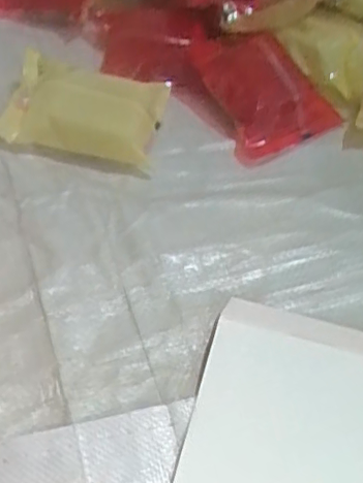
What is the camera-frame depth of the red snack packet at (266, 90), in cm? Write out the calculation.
Edge pixels: (211, 39), (268, 158)
Actual size parallel to the image plane ≈ 11.4 cm
Size in pixels = √((268 - 211)² + (158 - 39)²) = 132 px
Focal length ≈ 620 px
Distance = focal length · actual size / size in pixels = 620 · 11.4 / 132 = 53.5 cm
